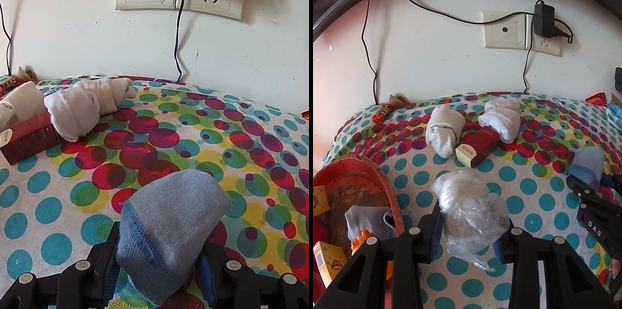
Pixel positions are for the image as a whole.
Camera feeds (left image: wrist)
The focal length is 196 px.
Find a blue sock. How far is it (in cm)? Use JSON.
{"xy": [171, 223], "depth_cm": 8.4}
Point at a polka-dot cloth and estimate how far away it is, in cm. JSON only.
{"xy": [36, 204], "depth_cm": 13.6}
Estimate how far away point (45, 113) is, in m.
0.166
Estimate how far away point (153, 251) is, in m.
0.079
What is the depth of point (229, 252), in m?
0.116
